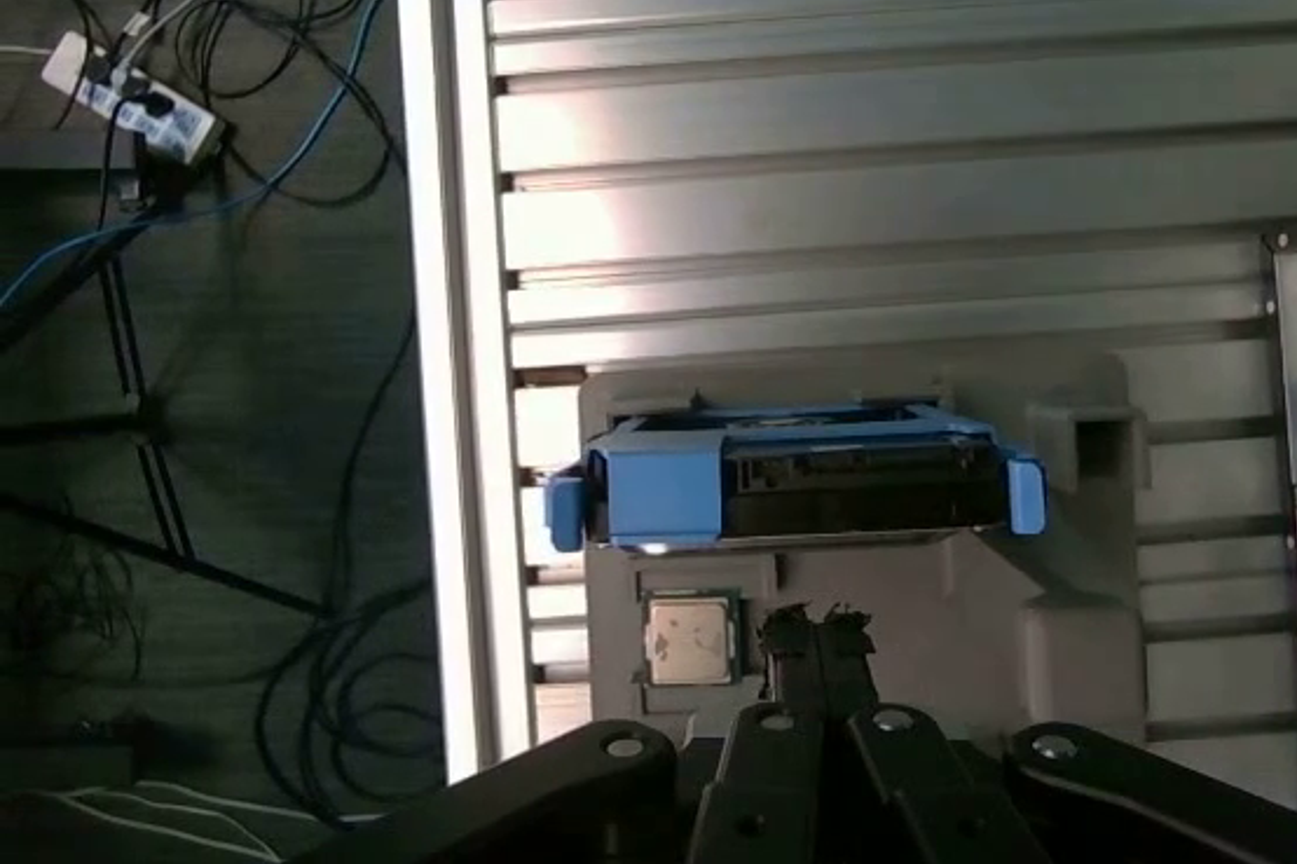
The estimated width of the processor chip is 0.036 m.
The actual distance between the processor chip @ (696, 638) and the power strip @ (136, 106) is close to 1.186 m.
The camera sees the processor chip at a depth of 0.351 m.
